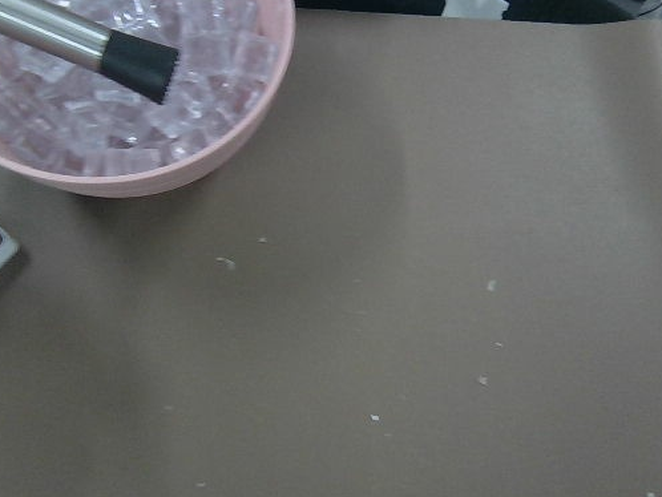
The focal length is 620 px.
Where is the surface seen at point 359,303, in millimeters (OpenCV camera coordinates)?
(18, 34, 383)

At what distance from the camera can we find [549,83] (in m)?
0.442

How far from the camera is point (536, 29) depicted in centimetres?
45.4

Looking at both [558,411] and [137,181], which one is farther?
[558,411]

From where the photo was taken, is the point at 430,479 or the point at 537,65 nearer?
the point at 430,479

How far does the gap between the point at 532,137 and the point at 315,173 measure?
0.504 ft

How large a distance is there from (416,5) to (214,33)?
6.59 inches

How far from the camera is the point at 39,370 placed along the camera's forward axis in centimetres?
35.2

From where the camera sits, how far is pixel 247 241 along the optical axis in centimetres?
38.6

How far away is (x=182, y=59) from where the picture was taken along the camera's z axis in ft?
1.181

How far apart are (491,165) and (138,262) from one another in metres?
0.238

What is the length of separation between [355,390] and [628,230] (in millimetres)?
212

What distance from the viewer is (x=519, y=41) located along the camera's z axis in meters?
0.449

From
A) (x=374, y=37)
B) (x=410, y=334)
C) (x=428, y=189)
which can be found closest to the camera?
(x=410, y=334)

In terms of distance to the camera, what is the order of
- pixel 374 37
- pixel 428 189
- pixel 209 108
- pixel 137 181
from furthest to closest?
pixel 374 37
pixel 428 189
pixel 209 108
pixel 137 181

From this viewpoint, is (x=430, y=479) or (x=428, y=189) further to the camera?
(x=428, y=189)

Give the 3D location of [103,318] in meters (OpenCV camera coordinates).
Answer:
(-0.134, 0.041, 0.364)

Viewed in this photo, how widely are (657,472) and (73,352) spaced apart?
0.349m

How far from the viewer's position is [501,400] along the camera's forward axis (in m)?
0.375

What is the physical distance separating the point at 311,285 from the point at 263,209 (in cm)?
5.8

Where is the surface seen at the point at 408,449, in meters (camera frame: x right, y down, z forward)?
(0.045, 0.116, 0.361)

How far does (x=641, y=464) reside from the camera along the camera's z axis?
1.221 feet

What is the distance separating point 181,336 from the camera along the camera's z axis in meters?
0.366
